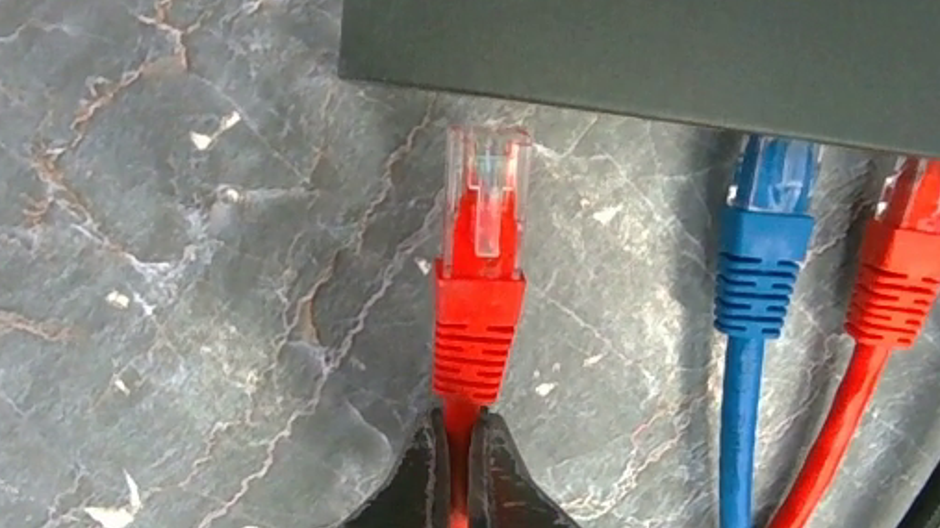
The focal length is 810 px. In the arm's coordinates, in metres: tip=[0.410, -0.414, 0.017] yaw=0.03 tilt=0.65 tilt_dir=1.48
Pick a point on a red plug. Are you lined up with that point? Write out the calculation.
Red plug: at (481, 286)
Going straight down, the gripper lands at: (462, 423)
Offset right in the image ≈ 0.001 m
Offset up in the image ≈ 0.031 m
Image right, in the arm's axes = (cos(yaw), sin(yaw)) = (cos(0.03), sin(0.03)) = (1.000, 0.030)
Image up, in the arm's axes = (-sin(yaw), cos(yaw)) = (-0.030, 1.000)
Move = offset right × image right + offset up × image up = 0.001 × (1.000, 0.030) + 0.031 × (-0.030, 1.000) = (0.000, 0.031) m
Goal = tip + move = (0.410, -0.414) + (0.000, 0.031) = (0.410, -0.383) m
Distance to move = √(0.000² + 0.031²) = 0.031 m
Lined up (within 0.02 m)? 0.031 ≥ 0.02, so no
